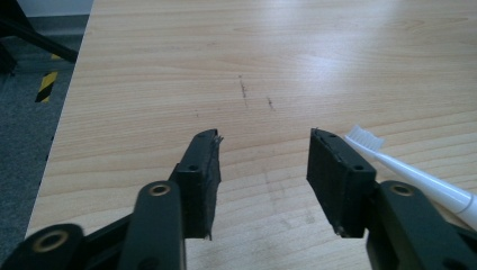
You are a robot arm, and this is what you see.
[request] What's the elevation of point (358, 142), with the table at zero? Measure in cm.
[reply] Approx. 1.6 cm.
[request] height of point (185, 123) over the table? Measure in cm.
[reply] Approx. 0.0 cm.
